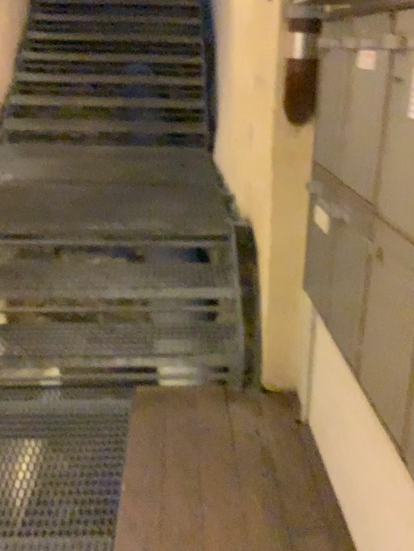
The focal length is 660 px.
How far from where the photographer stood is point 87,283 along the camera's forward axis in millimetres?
2834

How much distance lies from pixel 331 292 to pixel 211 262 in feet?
4.26

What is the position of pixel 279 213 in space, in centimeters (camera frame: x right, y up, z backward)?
(26, 23, -237)

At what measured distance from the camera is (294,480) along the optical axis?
2082 mm

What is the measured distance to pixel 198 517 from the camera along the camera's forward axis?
191 centimetres

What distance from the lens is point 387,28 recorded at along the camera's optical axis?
4.25 ft

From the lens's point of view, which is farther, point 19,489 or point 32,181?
point 32,181

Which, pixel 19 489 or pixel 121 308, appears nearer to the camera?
pixel 19 489

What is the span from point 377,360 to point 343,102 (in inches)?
25.7

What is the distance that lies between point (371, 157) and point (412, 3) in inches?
12.9

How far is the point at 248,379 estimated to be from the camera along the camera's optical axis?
2647 millimetres

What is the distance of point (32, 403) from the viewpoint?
2478mm

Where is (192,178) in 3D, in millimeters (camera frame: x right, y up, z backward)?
(-89, 609, -4149)

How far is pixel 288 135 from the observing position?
220 cm

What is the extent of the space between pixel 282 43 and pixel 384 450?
1320mm

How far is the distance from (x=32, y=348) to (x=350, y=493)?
4.47ft

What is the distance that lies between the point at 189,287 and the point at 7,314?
760 mm

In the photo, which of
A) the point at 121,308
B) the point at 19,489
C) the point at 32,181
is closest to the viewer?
the point at 19,489

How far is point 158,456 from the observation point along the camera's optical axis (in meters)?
2.19

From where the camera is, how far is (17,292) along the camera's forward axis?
278 centimetres

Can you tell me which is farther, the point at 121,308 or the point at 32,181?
the point at 32,181

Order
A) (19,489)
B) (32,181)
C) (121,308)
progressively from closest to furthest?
(19,489), (121,308), (32,181)

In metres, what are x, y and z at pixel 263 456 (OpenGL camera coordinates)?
(0.19, -0.60, -2.20)
